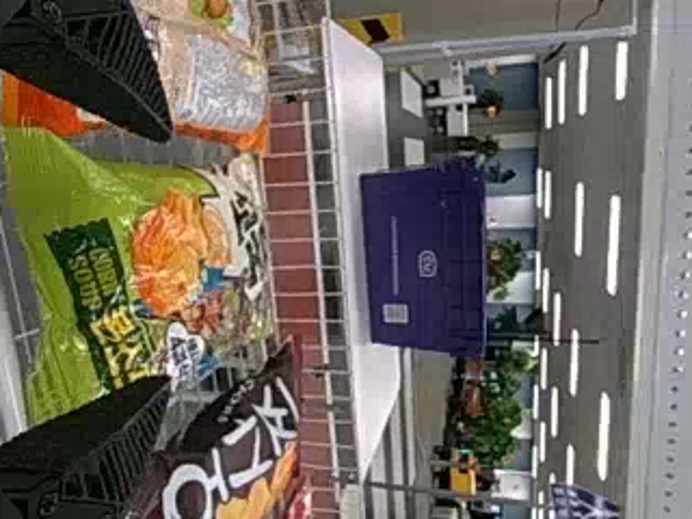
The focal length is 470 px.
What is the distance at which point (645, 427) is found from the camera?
0.386m

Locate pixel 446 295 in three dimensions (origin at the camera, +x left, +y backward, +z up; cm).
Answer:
(-27.2, -125.9, -9.6)

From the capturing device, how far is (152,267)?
0.879ft

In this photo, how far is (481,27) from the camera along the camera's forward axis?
1883mm

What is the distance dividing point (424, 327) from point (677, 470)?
92.1 cm

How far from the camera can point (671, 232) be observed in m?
0.356

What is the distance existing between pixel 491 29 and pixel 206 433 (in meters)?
1.998

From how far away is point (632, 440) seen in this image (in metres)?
0.391

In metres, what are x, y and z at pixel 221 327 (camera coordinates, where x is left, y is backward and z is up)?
(0.085, -0.325, -0.047)

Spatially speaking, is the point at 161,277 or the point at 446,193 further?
the point at 446,193

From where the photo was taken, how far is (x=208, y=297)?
1.014 ft

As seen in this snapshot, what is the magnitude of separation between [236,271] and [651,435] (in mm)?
369

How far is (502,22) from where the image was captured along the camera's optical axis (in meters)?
1.848

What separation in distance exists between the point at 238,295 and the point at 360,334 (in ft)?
3.175

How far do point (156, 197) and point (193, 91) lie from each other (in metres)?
0.068

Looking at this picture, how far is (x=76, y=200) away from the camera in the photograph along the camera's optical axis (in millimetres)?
235

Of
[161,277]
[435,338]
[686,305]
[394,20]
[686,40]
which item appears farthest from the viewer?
[394,20]

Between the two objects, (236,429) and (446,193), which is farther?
(446,193)

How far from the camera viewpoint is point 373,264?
4.354 ft

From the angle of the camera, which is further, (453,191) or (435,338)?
(435,338)

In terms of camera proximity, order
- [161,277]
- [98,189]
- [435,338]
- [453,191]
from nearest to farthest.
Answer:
[98,189], [161,277], [453,191], [435,338]

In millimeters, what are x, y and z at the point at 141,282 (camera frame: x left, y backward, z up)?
(114, -263, -13)

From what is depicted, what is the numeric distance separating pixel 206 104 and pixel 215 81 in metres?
0.016
